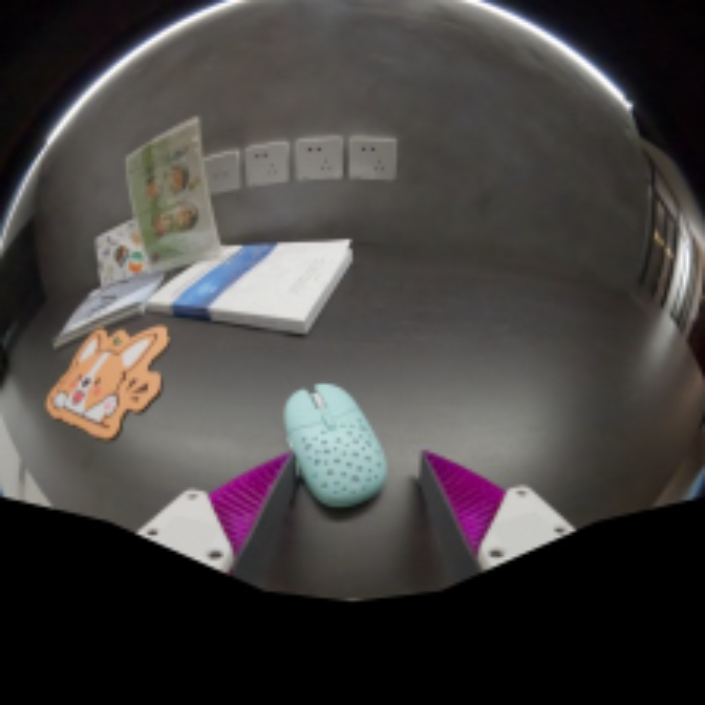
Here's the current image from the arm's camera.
When you look at this picture and think about how far things are from the camera, which would you say is nearer, the small teal mouse located at (341,457) or the booklet located at (284,287)?
=> small teal mouse
dist the small teal mouse located at (341,457) to the booklet located at (284,287) in mm? Leave out the unit.
=> 265
Quick one: is the small teal mouse located at (341,457) under 89 mm wide? (Y/N)
=> Y
